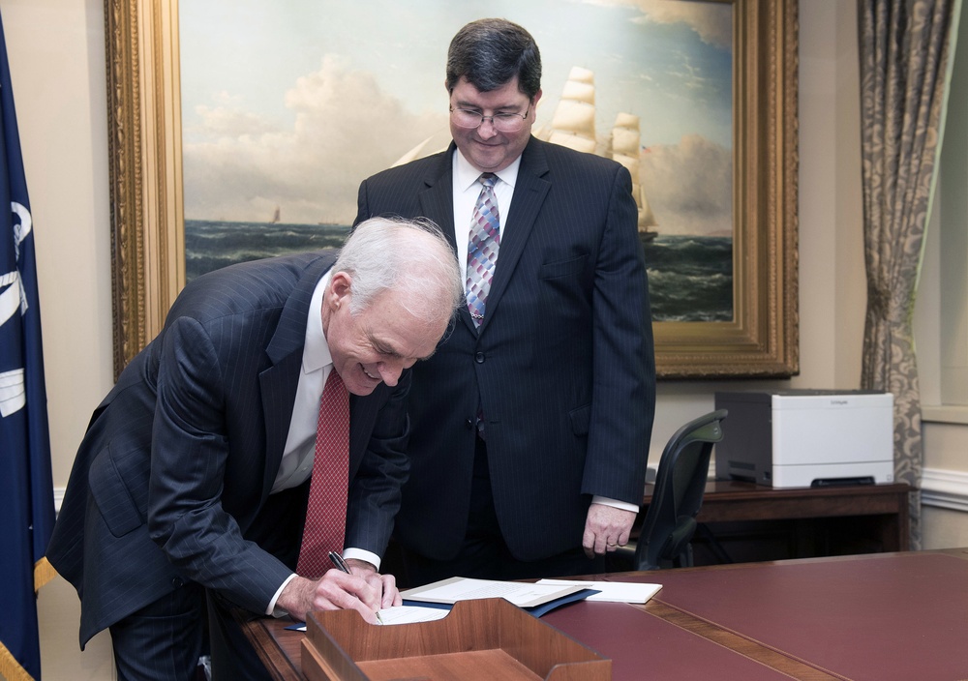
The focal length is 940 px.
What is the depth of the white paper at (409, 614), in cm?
147.4
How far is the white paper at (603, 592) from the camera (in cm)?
165.4
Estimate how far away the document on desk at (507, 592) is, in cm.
162.2
